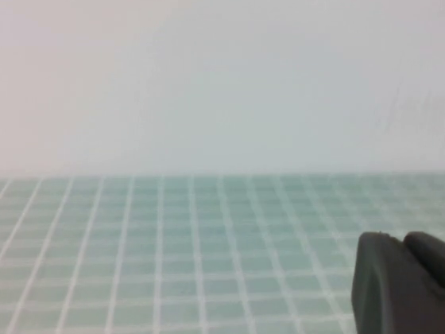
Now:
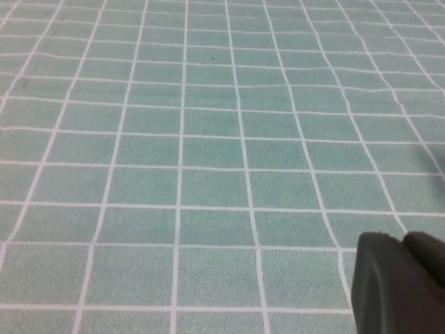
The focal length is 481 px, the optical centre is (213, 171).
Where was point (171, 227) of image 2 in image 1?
out of view
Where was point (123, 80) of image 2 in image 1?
[98, 329]
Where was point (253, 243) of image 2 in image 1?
out of view
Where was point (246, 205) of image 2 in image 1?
out of view
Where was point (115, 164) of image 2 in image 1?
out of view
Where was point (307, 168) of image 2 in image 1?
out of view
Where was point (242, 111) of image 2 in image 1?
out of view
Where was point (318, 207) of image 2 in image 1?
out of view
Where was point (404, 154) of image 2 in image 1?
out of view
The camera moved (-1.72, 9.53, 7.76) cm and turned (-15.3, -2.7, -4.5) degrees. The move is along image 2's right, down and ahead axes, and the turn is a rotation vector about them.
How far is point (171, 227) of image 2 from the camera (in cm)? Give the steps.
In image 1: out of view, so can't triangulate
Depth by eye ≈ 29.5 cm
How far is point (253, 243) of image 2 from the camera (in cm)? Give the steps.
In image 1: out of view, so can't triangulate
Depth by eye ≈ 28.9 cm
